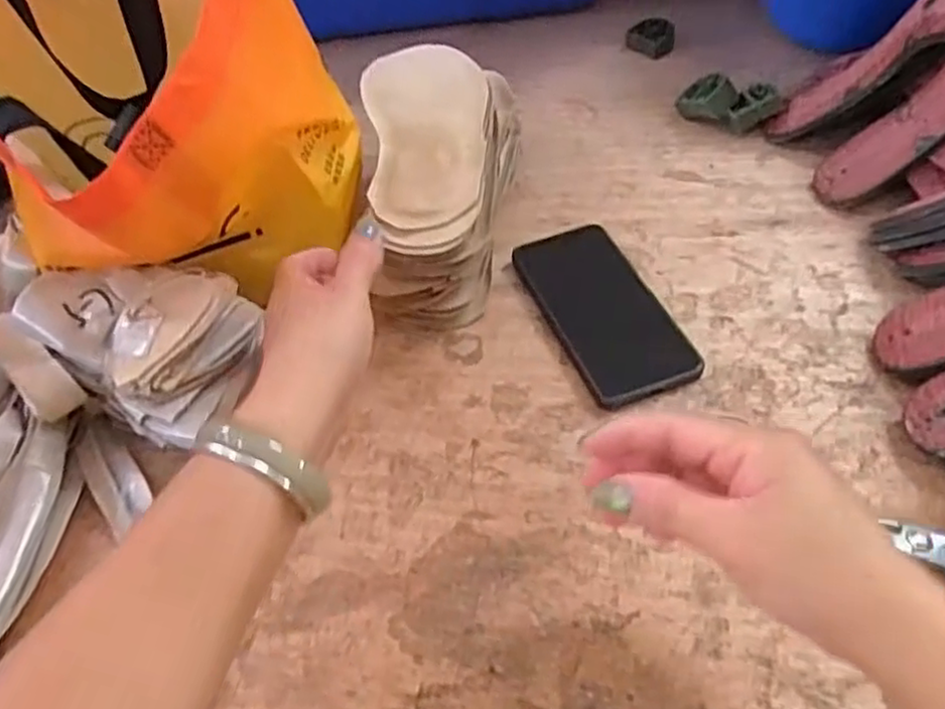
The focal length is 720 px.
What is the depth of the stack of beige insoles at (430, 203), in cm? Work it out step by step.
Edge pixels: (436, 44), (454, 328)
Real span: about 22.1 cm
Span in the image = sqrt((454 - 436)^2 + (328 - 44)^2) = 285 px
Distance = focal length * real span / span in the image = 720 * 22.1 / 285 = 55.8 cm
